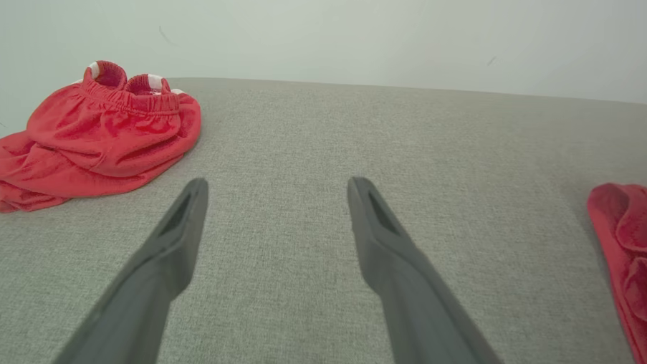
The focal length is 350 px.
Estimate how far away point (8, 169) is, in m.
0.257
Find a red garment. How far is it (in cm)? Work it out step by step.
Pixel: (112, 130)
Edges: (0, 211), (169, 87)
Size in pixels = √((169 − 0)² + (211 − 87)²) = 210 px
Actual size ≈ 17.0 cm
Distance = focal length × actual size ÷ size in pixels = 350 × 17.0 ÷ 210 = 28.3 cm
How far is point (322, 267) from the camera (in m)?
0.214
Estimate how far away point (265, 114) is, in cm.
37.0
